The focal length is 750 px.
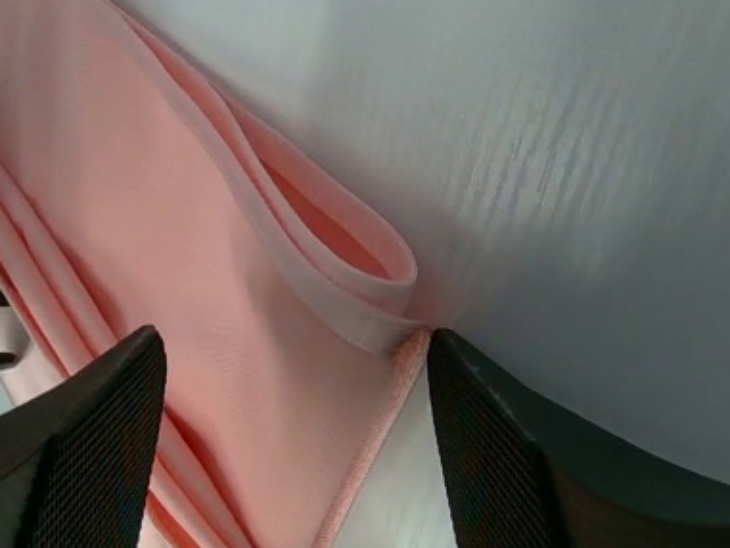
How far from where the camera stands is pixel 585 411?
0.131m

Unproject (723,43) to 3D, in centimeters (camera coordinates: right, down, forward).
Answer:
(4.9, -3.2, 10.5)

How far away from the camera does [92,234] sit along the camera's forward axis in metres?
0.225

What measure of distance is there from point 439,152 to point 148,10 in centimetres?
9.6

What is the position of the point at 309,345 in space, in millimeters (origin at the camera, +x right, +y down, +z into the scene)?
(-13, 16, 168)

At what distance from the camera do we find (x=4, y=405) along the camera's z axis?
0.306 meters

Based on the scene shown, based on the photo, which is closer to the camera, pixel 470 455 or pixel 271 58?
pixel 470 455

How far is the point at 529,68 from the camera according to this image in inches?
4.87

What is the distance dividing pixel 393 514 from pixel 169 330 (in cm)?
8.1

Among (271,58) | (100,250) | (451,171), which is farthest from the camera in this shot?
(100,250)

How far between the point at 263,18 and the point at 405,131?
1.77 inches

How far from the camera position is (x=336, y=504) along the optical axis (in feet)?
0.561

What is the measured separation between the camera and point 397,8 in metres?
0.138

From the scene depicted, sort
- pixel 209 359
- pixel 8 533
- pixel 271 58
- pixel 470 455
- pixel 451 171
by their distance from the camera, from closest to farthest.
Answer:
pixel 8 533 < pixel 470 455 < pixel 451 171 < pixel 271 58 < pixel 209 359

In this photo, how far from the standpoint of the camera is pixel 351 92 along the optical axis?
150 mm

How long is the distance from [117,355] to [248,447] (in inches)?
2.94

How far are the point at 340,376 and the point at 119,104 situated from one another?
0.099 meters

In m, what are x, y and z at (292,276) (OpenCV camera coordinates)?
(-0.016, 0.001, 0.161)

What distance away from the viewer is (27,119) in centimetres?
23.8

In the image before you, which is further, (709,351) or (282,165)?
(282,165)

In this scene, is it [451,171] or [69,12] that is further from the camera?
[69,12]

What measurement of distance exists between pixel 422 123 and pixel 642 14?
0.043 metres

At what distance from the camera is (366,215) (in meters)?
0.151
